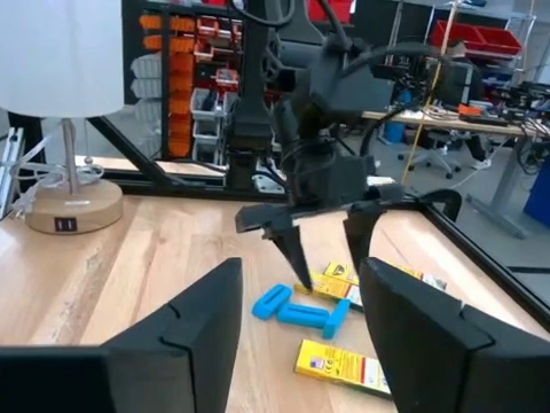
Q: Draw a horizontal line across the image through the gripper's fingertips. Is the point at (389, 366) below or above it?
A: below
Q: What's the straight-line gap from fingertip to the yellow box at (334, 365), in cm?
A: 28.4
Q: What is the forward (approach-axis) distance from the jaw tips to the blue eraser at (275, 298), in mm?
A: 271
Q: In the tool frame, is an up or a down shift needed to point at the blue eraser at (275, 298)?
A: down
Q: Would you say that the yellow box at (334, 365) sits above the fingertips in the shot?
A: no
